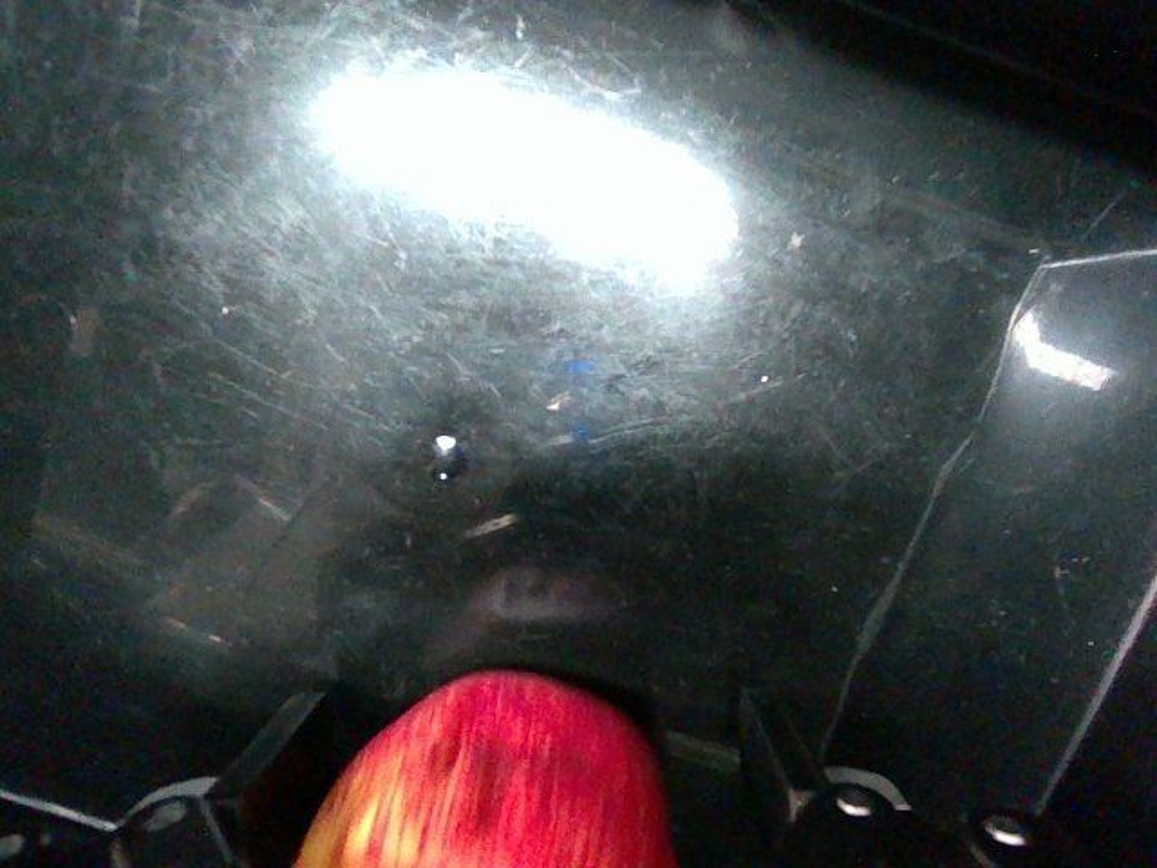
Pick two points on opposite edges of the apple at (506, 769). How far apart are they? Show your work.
Real size ≈ 5.9 cm
Edges: (346, 769), (658, 769)
Size in pixels = 658 − 346 = 312 px
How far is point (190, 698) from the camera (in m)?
0.154
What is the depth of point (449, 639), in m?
0.150
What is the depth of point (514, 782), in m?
0.117
